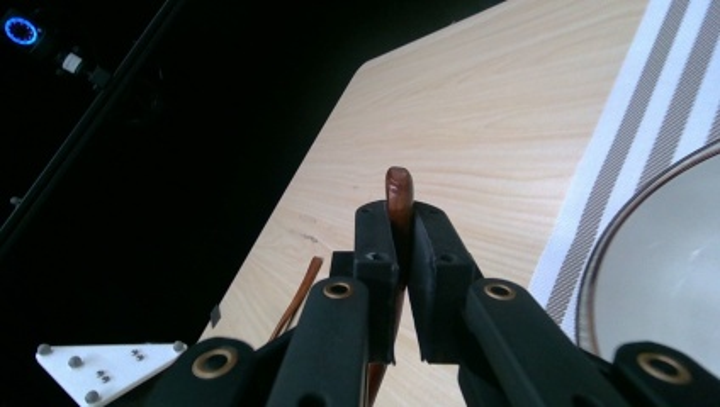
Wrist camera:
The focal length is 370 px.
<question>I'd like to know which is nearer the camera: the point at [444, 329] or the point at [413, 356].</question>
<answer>That would be the point at [444, 329].</answer>
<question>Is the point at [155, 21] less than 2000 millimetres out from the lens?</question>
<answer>Yes.</answer>
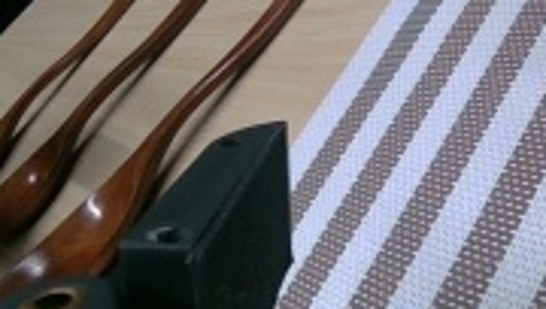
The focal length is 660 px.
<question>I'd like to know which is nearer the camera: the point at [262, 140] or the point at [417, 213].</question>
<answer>That would be the point at [262, 140].</answer>
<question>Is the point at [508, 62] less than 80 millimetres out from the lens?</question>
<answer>No.</answer>
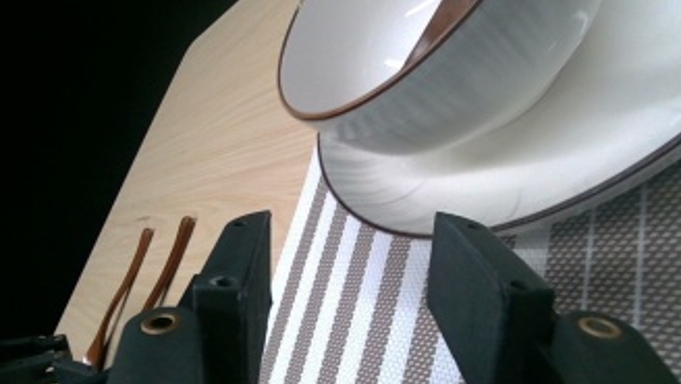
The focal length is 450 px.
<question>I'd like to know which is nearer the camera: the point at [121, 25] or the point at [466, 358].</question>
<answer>That would be the point at [466, 358].</answer>
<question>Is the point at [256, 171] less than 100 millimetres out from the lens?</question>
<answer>No.</answer>
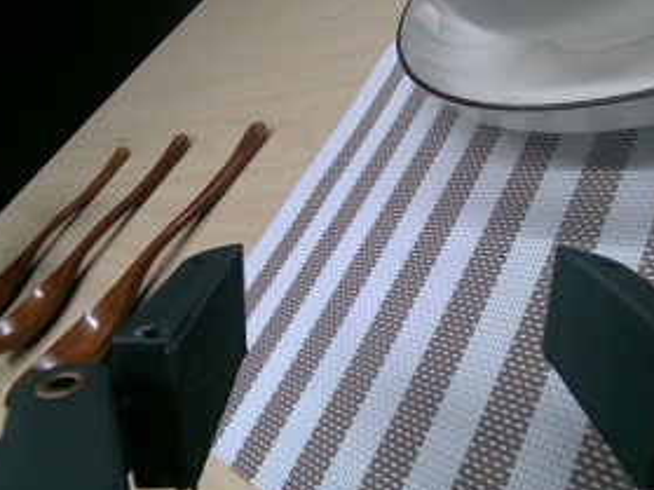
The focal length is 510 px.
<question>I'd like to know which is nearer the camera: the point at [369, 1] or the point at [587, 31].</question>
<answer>That would be the point at [587, 31].</answer>
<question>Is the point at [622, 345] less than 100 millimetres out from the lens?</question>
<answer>Yes.</answer>
